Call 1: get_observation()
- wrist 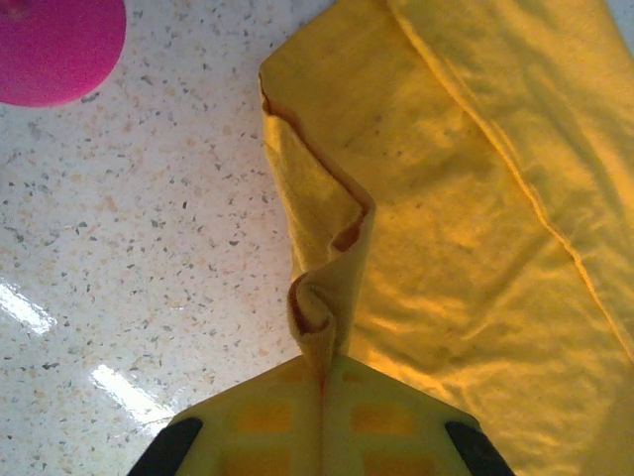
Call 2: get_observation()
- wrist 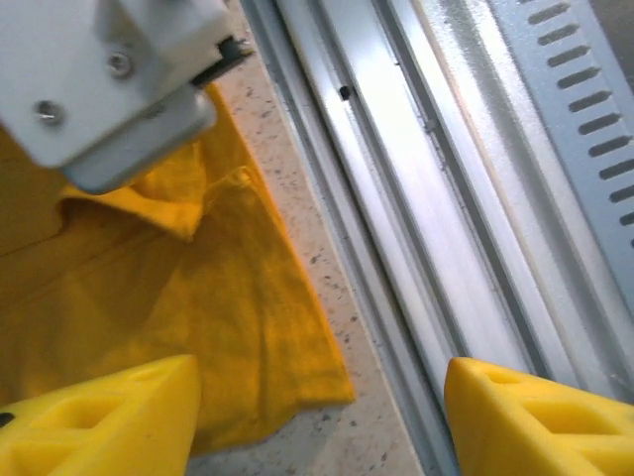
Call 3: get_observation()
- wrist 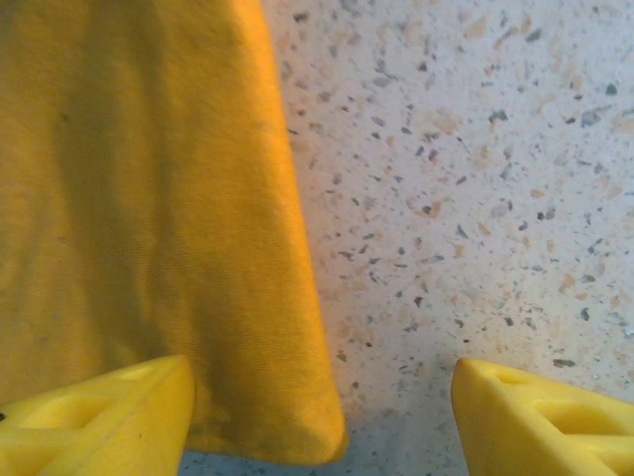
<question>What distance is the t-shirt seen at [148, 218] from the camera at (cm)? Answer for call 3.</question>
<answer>10.5</answer>
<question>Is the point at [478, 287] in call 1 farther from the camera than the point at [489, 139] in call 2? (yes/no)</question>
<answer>Yes</answer>
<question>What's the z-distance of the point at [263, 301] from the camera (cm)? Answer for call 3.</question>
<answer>9.5</answer>
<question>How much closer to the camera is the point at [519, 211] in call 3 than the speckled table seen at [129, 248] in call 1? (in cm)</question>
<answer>8.8</answer>
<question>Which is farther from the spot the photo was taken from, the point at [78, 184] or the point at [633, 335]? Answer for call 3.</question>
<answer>point at [78, 184]</answer>
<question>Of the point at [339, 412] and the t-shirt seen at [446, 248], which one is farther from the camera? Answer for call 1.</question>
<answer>t-shirt seen at [446, 248]</answer>
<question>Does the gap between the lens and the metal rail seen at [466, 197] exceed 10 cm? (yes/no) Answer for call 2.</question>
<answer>Yes</answer>
